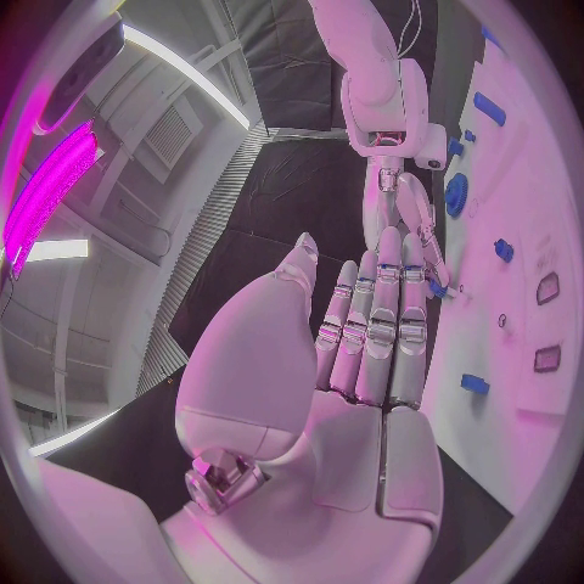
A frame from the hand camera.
Compute the depth of the surface at (201, 264) in camera coordinates.
107.9cm from the camera.
From the surface at (164, 428), how far is the surface at (201, 264)?
Estimated: 87.9cm.
camera distance: the surface at (169, 298) less than the surface at (173, 374)?
No
